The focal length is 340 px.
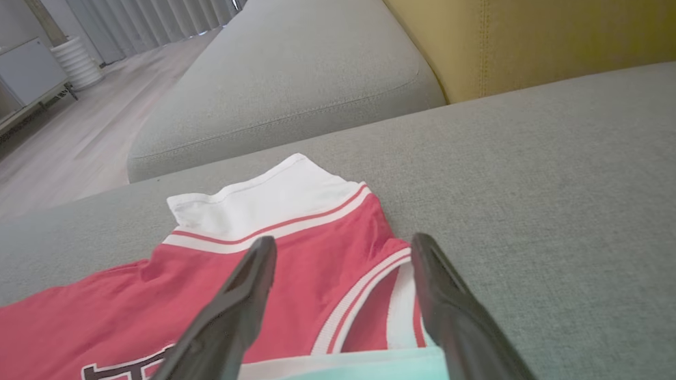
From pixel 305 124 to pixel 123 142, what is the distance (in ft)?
4.892

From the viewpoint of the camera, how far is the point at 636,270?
0.524 ft

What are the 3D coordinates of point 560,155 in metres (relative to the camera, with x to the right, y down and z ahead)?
(0.157, -0.024, 0.238)

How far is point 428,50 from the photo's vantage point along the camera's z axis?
63.2 cm

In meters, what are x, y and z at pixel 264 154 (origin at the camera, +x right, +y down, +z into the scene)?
(-0.078, -0.038, 0.365)

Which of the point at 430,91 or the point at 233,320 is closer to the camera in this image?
the point at 233,320

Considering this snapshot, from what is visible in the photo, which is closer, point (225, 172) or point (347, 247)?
point (347, 247)

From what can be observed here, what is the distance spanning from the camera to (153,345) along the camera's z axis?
188mm

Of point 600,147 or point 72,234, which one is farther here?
point 72,234

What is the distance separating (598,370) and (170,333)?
21.5 centimetres

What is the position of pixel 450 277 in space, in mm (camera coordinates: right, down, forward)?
(29, 23, 86)

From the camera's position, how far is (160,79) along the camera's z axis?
2445 mm

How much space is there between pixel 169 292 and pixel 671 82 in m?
0.444

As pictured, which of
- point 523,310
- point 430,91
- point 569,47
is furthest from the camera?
point 430,91

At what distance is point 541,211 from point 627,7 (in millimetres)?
356

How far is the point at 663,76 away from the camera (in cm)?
31.0

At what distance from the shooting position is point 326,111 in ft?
1.723

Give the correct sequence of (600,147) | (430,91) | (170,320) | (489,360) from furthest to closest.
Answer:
(430,91)
(600,147)
(170,320)
(489,360)

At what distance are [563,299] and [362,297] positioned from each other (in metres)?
0.097

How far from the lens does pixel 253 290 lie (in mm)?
83

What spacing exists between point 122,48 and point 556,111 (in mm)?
4236

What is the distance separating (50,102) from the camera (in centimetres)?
273.7

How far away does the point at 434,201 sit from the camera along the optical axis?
0.750ft
